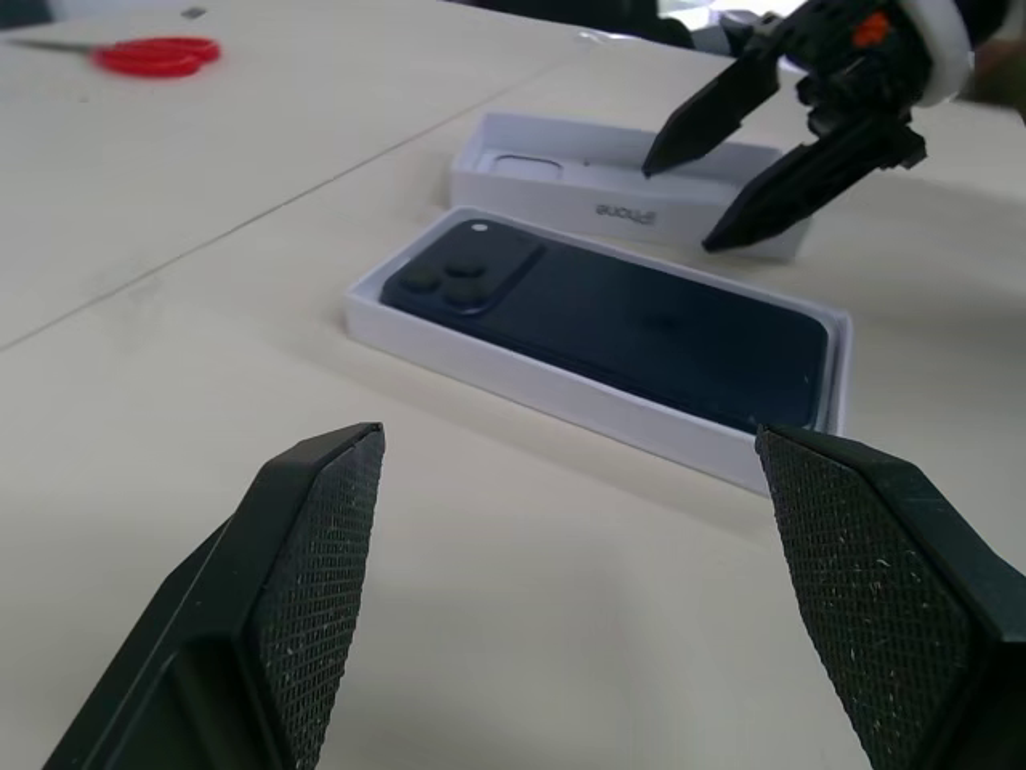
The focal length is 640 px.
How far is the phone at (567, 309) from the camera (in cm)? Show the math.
Real size ≈ 15.5 cm
Endpoints: (411, 261), (822, 387)
Apparent size = √((822 - 411)² + (387 - 261)²) = 430 px
Depth = focal length × real size / apparent size = 640 × 15.5 / 430 = 23.1 cm
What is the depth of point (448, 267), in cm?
24.2
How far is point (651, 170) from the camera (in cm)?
32.9
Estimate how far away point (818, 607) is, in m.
0.08
